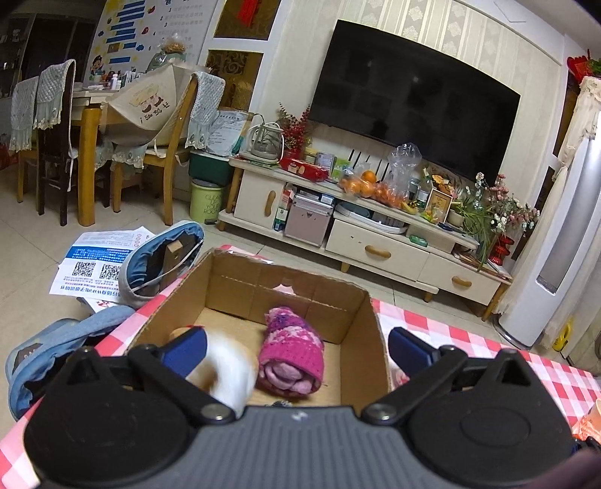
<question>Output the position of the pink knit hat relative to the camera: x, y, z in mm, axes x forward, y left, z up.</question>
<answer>(260, 7, -85)</answer>
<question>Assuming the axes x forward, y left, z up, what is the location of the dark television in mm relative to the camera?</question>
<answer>(1199, -597, 841)</answer>
